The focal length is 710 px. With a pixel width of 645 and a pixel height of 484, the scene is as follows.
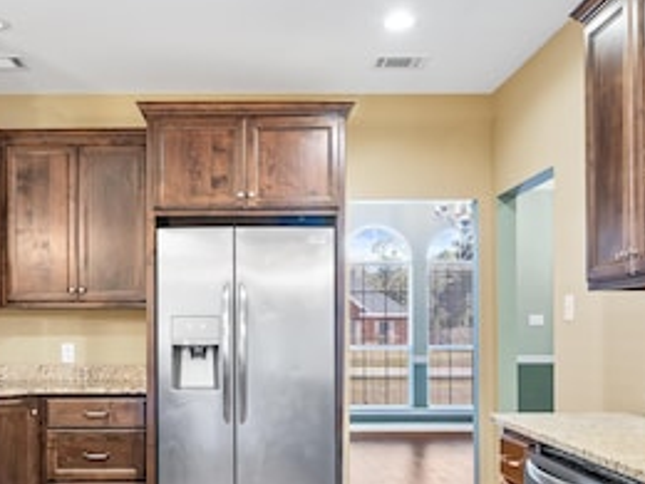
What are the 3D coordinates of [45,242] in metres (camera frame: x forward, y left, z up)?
(4.00, 1.63, -0.01)

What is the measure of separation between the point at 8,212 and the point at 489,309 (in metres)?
2.95

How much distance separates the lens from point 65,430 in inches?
142

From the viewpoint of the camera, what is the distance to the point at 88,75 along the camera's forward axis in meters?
4.12

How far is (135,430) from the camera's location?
3.65 m

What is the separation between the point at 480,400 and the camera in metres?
4.43

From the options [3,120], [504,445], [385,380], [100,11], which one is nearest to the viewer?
[504,445]

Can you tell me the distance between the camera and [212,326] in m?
3.53

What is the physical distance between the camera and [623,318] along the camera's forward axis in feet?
10.4

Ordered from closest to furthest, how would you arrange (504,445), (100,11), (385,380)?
(504,445)
(100,11)
(385,380)

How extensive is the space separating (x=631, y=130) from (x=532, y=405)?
4.25m

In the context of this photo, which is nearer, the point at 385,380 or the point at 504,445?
the point at 504,445

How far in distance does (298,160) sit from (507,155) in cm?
143

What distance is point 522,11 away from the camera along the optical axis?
3577mm

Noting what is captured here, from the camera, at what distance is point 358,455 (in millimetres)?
6955

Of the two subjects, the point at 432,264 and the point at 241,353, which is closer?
the point at 241,353

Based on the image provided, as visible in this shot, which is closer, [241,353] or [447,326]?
[241,353]

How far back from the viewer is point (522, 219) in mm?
6395

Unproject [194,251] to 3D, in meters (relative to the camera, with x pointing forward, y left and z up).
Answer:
(3.56, 0.66, -0.06)

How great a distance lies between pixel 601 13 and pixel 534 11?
38.5 inches

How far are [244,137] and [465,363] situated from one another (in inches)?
233

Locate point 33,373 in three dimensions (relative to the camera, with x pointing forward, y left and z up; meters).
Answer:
(4.17, 1.80, -0.82)

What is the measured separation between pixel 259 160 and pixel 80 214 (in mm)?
1161
